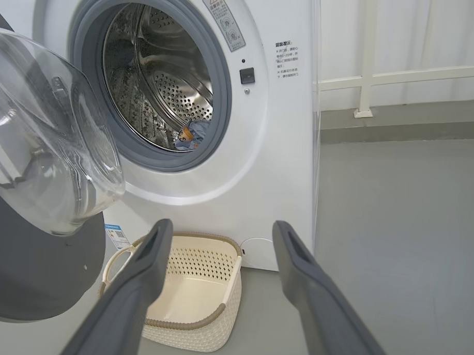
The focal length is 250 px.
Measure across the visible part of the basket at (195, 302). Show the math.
True size ≈ 22.3 cm
Edge pixels: (180, 348), (218, 235)
Size in pixels = √((218 − 180)² + (348 − 235)²) = 119 px
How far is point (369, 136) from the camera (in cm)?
104.7
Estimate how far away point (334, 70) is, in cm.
102.0
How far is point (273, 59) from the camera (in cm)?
33.8
